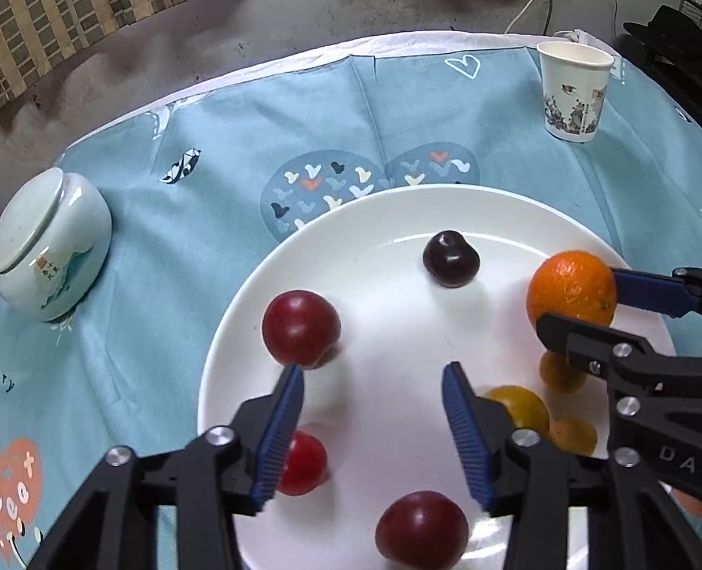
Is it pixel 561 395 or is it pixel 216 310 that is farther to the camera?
pixel 216 310

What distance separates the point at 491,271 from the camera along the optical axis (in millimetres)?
203

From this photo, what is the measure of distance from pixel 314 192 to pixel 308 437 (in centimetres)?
17.9

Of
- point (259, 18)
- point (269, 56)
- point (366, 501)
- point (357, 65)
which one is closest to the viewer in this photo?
point (366, 501)

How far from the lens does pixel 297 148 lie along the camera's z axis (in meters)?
0.289

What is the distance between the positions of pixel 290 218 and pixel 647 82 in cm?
49.3

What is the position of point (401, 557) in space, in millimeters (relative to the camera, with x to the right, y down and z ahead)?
(18, 110, 111)

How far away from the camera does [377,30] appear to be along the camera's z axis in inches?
29.25

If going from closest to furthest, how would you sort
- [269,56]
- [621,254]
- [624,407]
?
[624,407] < [621,254] < [269,56]

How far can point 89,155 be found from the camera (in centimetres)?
35.9

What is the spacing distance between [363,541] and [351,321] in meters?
0.121

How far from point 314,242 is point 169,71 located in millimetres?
864

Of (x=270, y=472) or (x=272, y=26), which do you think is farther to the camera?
(x=272, y=26)

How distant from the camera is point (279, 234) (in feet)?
0.800

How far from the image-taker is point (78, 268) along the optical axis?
0.224 meters

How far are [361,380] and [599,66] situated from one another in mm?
296

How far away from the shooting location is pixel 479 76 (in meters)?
0.314

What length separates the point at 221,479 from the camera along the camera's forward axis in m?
0.065

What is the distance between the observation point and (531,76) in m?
0.304

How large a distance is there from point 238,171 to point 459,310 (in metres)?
0.212

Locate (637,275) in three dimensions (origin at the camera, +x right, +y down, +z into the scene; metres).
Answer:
(0.133, -0.004, 0.126)

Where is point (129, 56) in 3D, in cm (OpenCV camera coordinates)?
(-58.0, -57.6, 63.8)
